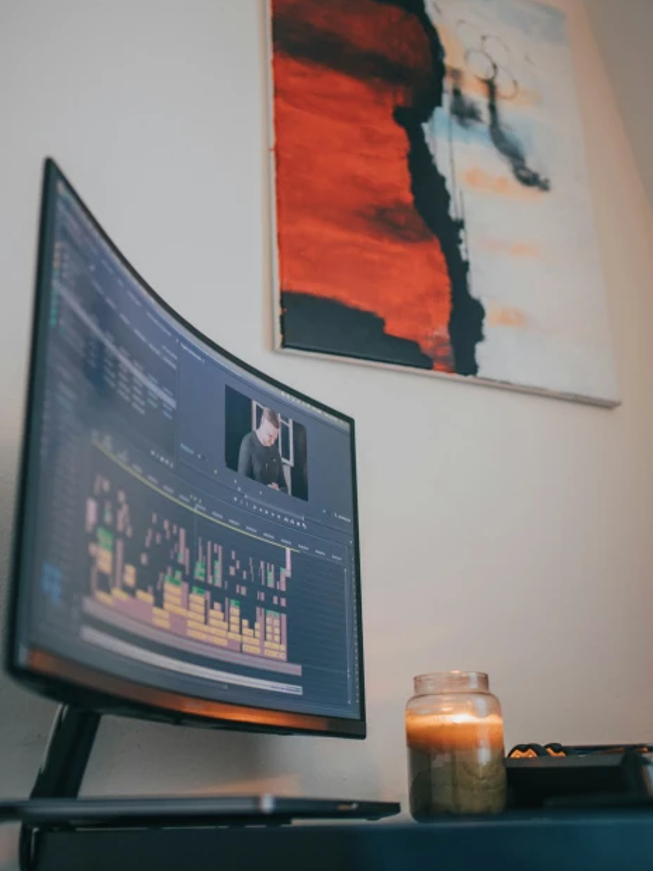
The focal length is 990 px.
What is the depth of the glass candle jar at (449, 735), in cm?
102.1
